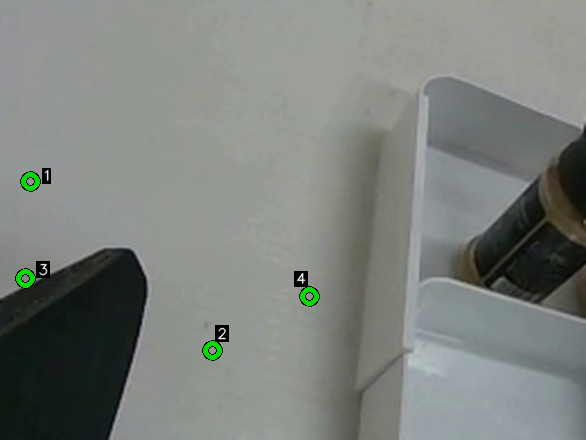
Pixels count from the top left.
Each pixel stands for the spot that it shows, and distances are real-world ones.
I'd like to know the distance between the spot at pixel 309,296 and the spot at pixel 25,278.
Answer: around 10.1 centimeters
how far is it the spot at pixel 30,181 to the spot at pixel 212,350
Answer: around 8.9 centimeters
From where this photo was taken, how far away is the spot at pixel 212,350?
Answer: around 31.7 centimeters
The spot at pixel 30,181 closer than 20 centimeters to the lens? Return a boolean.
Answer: false
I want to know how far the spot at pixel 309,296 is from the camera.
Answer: around 34.1 centimeters
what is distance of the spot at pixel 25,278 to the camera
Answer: around 30.9 centimeters
